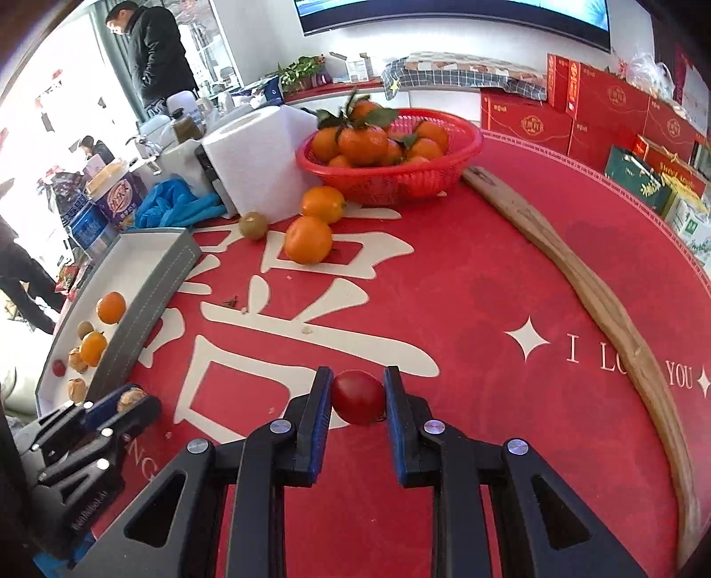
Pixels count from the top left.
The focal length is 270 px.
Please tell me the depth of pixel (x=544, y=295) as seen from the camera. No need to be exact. about 6 inches
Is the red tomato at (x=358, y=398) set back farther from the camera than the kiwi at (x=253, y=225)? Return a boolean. false
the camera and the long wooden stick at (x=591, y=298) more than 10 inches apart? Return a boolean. false
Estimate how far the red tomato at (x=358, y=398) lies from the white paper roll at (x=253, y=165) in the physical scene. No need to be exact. about 8 inches
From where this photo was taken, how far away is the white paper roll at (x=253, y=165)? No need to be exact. about 8 inches
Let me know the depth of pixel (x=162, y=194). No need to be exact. about 10 inches
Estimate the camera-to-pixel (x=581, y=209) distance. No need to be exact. about 7 inches
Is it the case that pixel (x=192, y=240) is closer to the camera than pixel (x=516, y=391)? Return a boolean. false
